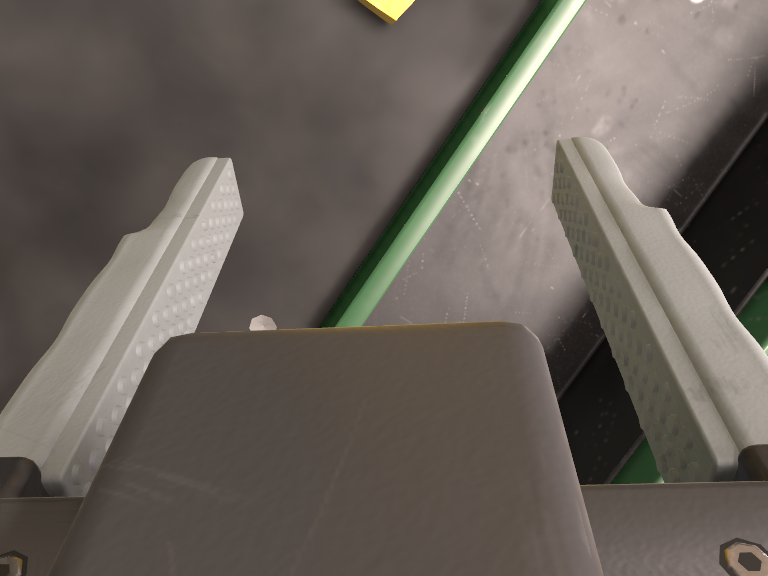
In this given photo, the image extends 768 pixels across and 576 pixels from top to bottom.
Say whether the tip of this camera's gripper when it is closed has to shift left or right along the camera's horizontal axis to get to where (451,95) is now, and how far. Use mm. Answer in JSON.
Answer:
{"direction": "right", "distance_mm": 20}

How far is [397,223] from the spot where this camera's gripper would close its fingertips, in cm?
5.3

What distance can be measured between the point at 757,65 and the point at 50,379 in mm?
421

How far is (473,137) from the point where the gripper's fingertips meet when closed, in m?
0.054

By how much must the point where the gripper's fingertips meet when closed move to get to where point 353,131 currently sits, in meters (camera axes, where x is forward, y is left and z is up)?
(0.042, 0.012, 0.022)

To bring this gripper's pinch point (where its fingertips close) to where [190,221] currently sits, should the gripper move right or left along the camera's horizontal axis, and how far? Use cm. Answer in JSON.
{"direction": "left", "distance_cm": 4.3}

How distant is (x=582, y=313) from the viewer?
1.320 feet

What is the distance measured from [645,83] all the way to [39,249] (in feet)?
1.061

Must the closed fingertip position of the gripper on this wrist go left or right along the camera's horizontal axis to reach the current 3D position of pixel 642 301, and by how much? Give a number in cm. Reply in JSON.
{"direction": "right", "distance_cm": 3.9}

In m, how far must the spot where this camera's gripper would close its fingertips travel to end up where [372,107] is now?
0.051

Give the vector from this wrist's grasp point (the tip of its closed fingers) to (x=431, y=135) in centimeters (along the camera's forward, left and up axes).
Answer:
(4.9, -1.3, 2.3)

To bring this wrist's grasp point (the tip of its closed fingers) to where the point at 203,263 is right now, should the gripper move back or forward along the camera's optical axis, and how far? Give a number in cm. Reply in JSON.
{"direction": "back", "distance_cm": 2.9}

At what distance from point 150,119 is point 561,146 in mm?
118

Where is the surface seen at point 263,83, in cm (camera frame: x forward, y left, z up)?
(19.6, 3.7, 6.2)

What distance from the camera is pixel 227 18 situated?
18.8 cm

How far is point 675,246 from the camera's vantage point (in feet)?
0.377

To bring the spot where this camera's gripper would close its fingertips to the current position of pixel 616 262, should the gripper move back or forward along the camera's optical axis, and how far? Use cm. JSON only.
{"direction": "back", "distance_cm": 5.2}

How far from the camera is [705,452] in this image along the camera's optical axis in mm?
80

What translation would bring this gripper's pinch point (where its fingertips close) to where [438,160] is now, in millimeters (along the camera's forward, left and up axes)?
(51, -16, 15)

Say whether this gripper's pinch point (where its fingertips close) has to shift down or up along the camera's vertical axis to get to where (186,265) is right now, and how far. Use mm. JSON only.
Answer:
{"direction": "down", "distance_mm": 24}
